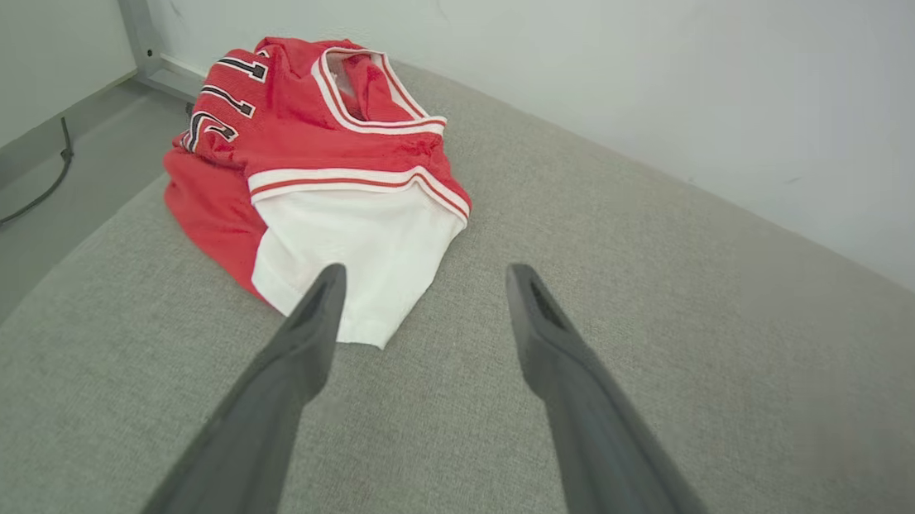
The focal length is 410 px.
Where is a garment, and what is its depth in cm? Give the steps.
Location: (323, 154)
Endpoints: (196, 100), (445, 252)
Size in pixels = √((445 − 196)² + (252 − 100)²) = 292 px
Real size ≈ 20.6 cm
Distance from the camera = focal length × real size / size in pixels = 410 × 20.6 / 292 = 28.9 cm
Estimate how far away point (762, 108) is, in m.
0.50
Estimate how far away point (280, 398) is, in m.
0.07
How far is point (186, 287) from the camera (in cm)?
24.4
